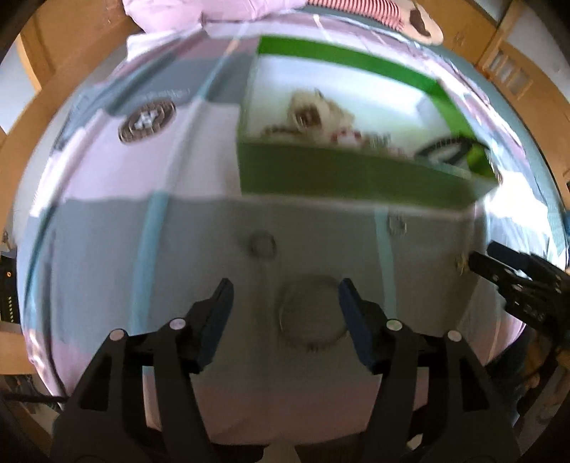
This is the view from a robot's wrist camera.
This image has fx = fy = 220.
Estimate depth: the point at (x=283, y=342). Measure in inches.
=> 5.8 inches.
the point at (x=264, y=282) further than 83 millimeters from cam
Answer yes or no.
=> Yes.
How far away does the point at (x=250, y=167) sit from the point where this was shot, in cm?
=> 14.9 centimeters.
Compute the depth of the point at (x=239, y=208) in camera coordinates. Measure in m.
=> 0.182 meters.
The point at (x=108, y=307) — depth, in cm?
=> 13.3 centimeters.
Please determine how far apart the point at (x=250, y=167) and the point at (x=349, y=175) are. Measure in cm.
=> 7.2 centimeters.
